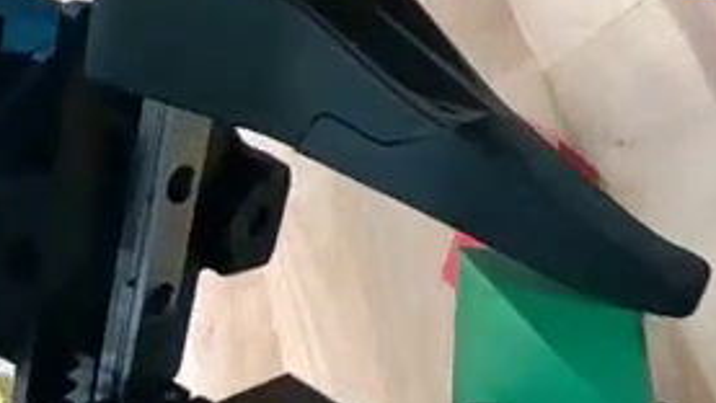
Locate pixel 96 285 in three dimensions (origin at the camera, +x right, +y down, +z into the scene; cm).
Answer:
(-4.2, 1.4, 14.3)

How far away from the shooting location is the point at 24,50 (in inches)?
5.39

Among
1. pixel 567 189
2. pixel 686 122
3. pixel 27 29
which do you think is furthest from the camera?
pixel 686 122

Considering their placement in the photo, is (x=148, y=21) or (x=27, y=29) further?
(x=27, y=29)

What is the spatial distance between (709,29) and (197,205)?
0.178m

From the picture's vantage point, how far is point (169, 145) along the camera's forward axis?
13.8cm

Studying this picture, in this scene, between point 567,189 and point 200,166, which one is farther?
point 200,166

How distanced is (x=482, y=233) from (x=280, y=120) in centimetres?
2.9

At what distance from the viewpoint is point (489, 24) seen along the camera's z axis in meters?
0.314

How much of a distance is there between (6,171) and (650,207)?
0.180 meters

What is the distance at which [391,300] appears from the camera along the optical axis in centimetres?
30.4

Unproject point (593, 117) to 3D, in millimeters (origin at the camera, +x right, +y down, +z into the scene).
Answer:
(77, -27, 271)

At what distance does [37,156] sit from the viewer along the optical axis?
0.441ft

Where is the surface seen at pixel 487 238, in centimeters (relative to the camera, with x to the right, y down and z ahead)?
(1.6, 0.5, 10.3)

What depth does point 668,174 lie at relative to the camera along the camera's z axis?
0.246 metres

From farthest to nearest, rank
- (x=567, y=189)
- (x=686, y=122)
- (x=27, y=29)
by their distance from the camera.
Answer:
1. (x=686, y=122)
2. (x=27, y=29)
3. (x=567, y=189)

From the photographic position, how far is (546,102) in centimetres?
28.5

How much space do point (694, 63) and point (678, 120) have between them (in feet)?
0.061

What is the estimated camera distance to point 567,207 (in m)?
0.100

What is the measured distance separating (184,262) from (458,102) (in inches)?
2.41

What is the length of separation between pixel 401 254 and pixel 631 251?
210mm

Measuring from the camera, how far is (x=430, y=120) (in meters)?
0.103

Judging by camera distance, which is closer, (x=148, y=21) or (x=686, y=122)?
(x=148, y=21)
